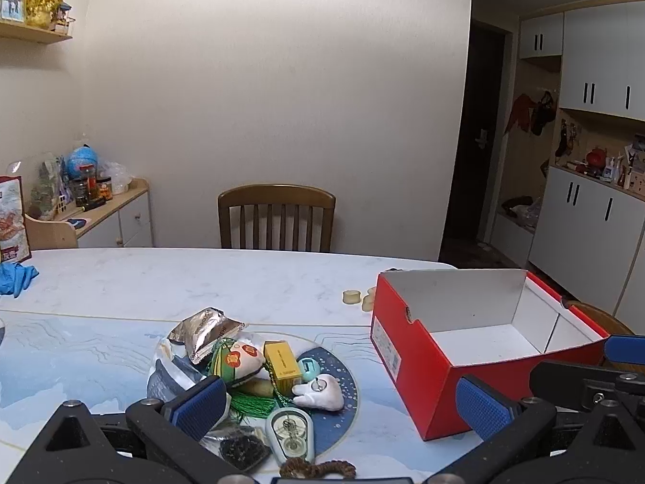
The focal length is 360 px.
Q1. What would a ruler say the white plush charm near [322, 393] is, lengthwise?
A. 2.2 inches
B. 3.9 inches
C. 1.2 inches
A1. A. 2.2 inches

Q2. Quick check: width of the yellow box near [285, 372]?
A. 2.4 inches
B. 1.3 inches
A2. B. 1.3 inches

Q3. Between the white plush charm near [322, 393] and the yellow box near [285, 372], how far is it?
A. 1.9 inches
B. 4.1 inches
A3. A. 1.9 inches

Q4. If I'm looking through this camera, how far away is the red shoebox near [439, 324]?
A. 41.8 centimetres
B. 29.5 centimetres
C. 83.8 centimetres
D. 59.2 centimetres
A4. D. 59.2 centimetres

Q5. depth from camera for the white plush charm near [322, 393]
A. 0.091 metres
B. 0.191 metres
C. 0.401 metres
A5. C. 0.401 metres

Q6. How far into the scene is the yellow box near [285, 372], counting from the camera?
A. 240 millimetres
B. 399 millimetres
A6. B. 399 millimetres

